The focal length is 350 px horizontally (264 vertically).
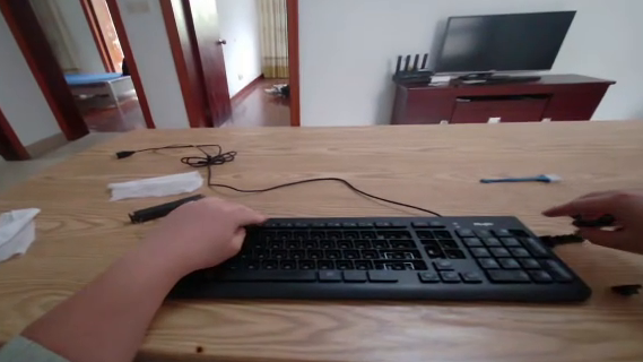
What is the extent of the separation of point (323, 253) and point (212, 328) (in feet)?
0.48

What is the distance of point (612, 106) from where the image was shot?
246.2 cm

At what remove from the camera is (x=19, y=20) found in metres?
2.12

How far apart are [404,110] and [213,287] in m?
2.38

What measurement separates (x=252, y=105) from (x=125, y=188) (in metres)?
4.86

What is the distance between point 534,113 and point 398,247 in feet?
8.08

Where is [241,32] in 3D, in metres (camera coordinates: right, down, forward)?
(-1.133, -2.710, 4.935)

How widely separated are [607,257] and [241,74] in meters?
5.09

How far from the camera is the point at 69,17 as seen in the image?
4938 millimetres

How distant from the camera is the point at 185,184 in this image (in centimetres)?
54.9

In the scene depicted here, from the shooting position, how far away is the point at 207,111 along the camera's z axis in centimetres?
284.5

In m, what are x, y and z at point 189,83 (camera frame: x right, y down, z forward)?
(-1.023, -0.990, 2.629)

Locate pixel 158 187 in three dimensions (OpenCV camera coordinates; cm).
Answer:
(-26.6, 1.4, 53.4)

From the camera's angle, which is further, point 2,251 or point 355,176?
point 355,176

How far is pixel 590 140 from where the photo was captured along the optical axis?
811 mm

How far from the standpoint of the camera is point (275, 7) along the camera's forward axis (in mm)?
5773

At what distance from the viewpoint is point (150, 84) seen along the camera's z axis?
2.53 meters

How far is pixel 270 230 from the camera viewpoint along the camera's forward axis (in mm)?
402

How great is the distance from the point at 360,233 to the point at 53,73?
10.226ft
